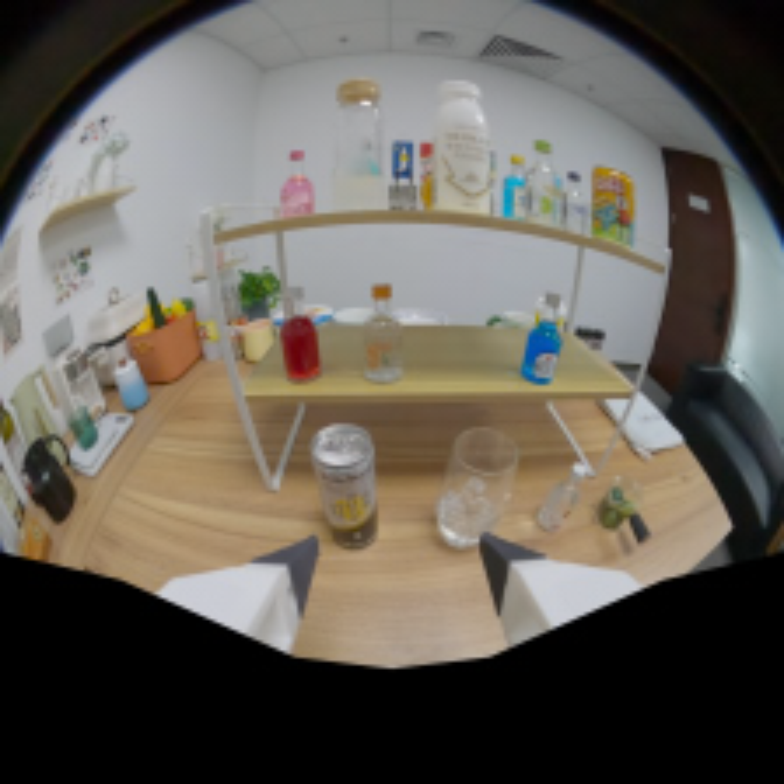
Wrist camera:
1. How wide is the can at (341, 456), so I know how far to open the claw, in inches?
It's about 1.8 in across.
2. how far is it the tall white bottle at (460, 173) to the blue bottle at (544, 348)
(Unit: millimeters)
roughly 193 mm
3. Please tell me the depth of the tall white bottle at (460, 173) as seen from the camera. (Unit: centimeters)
Close to 20.0 cm.
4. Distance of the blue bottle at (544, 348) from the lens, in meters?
Estimated at 0.291 m.
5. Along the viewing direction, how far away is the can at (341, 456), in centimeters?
Looks like 24.5 cm.
